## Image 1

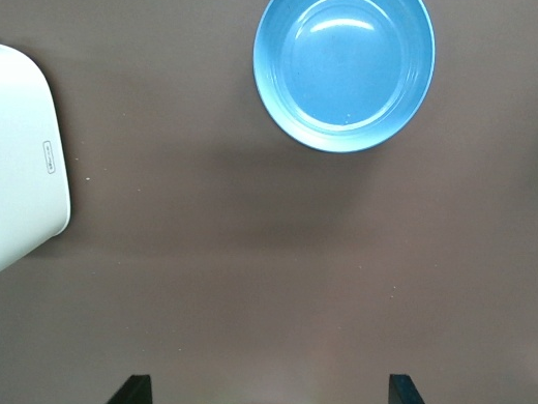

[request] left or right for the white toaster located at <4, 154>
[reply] left
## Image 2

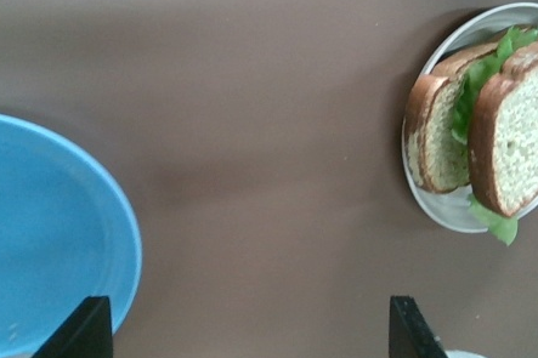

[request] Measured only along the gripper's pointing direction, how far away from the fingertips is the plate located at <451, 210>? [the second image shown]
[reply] 238 millimetres
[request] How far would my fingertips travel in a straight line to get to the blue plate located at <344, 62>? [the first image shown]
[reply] 392 millimetres
